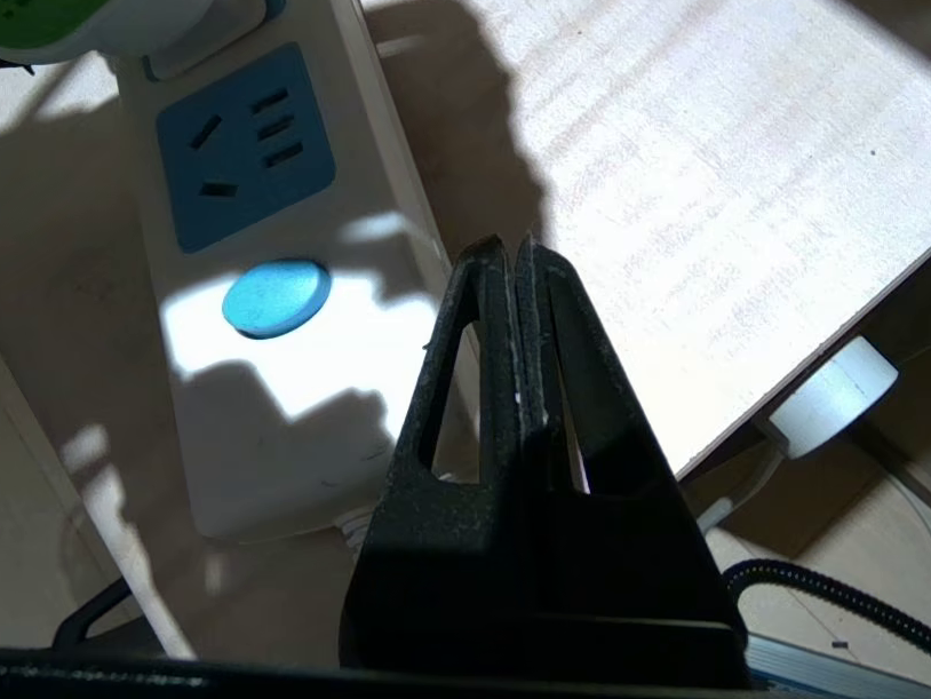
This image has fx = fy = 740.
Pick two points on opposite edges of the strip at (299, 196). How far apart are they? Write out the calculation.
Real size: about 5.7 cm
Endpoints: (142, 226), (419, 175)
Apparent size = sqrt((419 - 142)^2 + (226 - 175)^2) = 282 px
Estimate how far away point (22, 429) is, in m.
0.966
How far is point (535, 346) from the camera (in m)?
0.100
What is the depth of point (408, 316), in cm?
12.8
